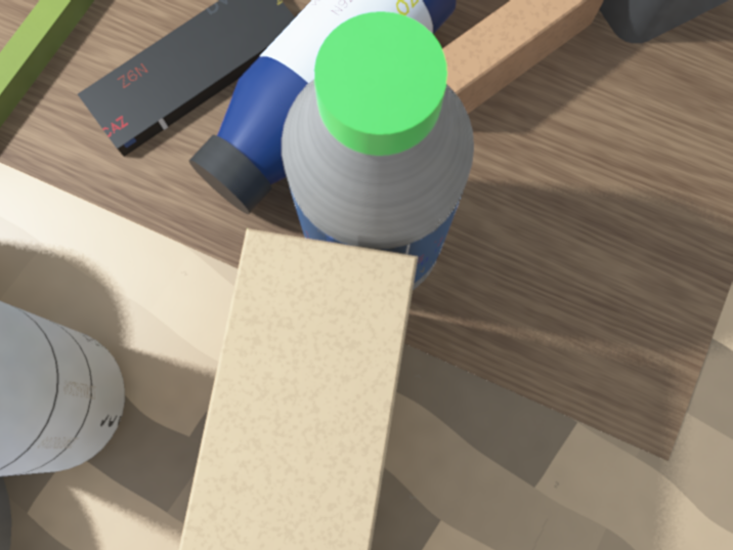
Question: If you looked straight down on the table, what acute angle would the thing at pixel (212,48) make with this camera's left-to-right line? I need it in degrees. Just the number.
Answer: 37

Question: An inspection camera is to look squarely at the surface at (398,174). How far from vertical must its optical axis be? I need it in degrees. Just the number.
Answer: 64

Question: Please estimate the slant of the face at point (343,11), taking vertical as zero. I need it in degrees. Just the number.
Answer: 84

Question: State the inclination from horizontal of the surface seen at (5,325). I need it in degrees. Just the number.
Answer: 90

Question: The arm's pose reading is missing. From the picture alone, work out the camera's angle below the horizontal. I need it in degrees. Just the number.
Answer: 78

